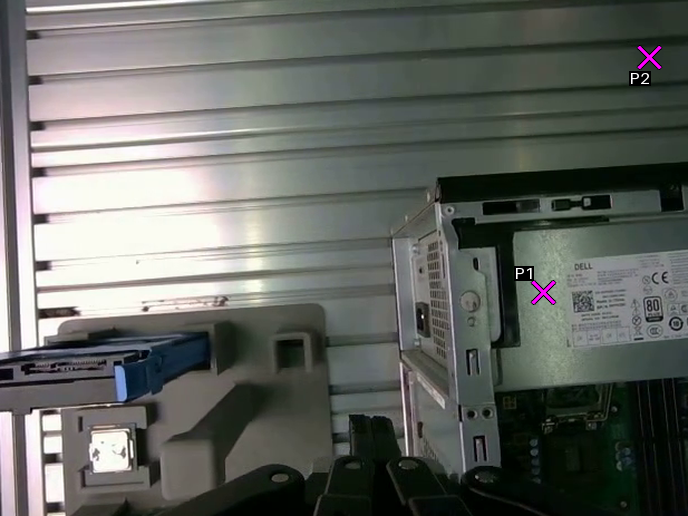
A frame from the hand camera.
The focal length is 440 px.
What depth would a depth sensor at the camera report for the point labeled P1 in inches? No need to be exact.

8 inches.

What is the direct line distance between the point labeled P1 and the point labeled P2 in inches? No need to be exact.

12 inches.

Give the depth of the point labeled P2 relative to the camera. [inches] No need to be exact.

15 inches.

